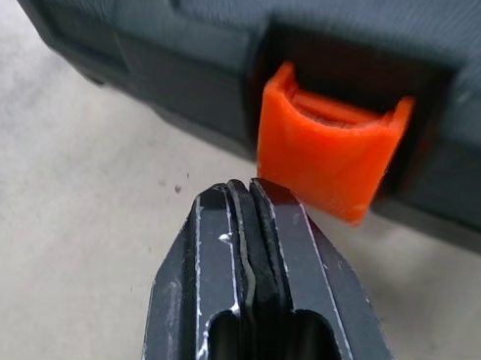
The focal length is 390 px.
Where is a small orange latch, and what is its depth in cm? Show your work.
Pixel: (327, 149)
Endpoints: (263, 107), (388, 164)
Apparent span = sqrt((388 - 263)^2 + (164 - 107)^2) = 137 px
Actual span ≈ 2.7 cm
Depth = focal length * actual span / apparent span = 390 * 2.7 / 137 = 7.7 cm
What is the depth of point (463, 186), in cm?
7.3
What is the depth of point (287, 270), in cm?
6.2
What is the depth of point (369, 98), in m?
0.08
